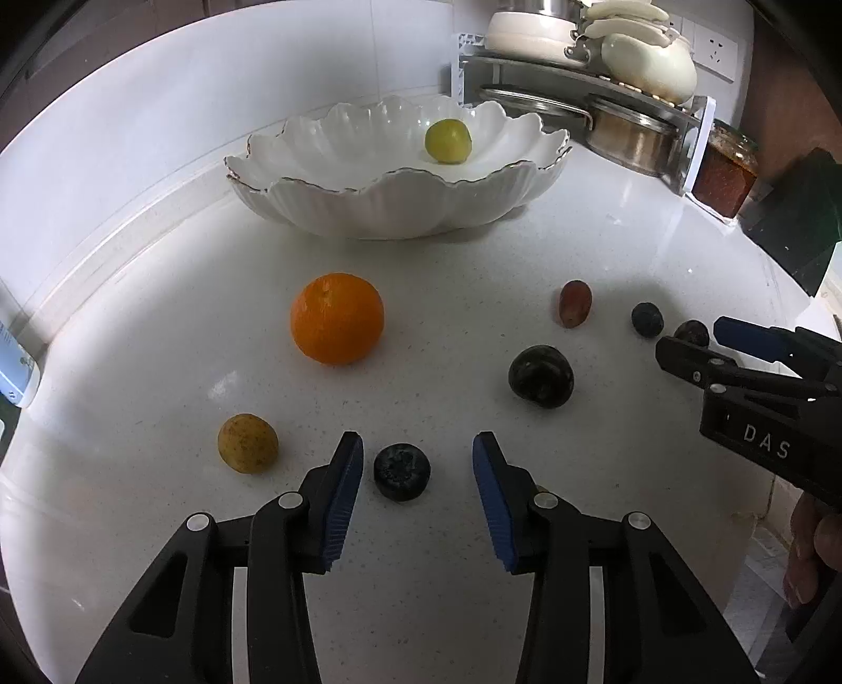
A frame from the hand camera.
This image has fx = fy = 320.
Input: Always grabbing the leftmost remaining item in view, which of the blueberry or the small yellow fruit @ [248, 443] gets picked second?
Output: The blueberry
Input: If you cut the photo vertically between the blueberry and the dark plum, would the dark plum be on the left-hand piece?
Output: No
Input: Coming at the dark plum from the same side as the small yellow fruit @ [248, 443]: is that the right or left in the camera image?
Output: Left
